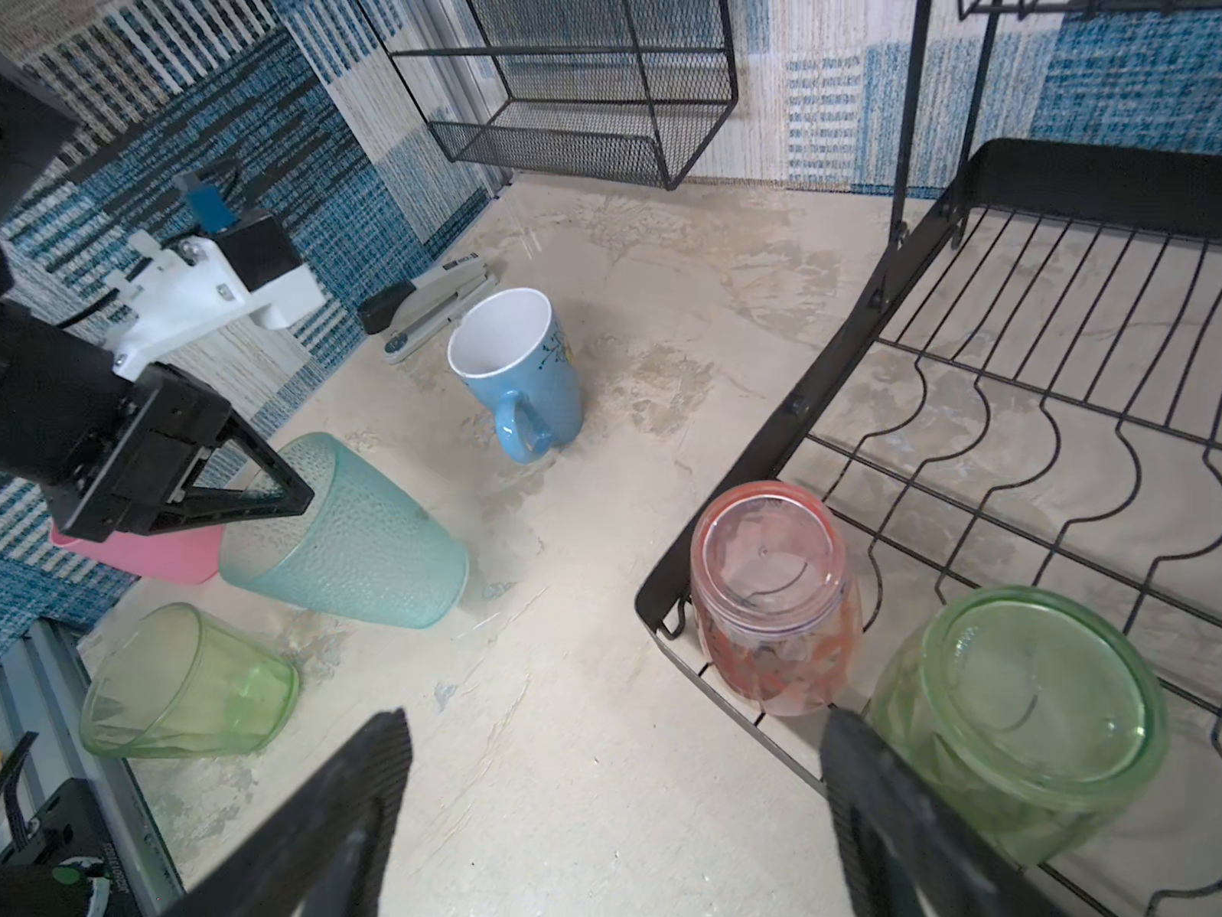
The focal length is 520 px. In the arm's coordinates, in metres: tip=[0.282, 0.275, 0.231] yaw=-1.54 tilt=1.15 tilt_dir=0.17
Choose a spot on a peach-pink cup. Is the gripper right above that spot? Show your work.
Peach-pink cup: at (768, 589)
Where the gripper would land: (743, 843)
Offset right in the picture: about 0.032 m
Offset up in the picture: about 0.072 m
Picture right, in the arm's axes = (cos(yaw), sin(yaw)) = (cos(-1.54), sin(-1.54)) = (0.031, -1.000)
Picture up, in the arm's axes = (-sin(yaw), cos(yaw)) = (1.000, 0.031)
Move = offset right * picture right + offset up * picture up = 0.032 * (0.031, -1.000) + 0.072 * (1.000, 0.031) = (0.073, -0.030) m
New position = tip + move = (0.282, 0.275) + (0.073, -0.030) = (0.355, 0.245) m
Distance to move = sqrt(0.073^2 + (-0.030)^2) = 0.079 m
Lined up (within 0.02 m)? 0.079 >= 0.02, so no
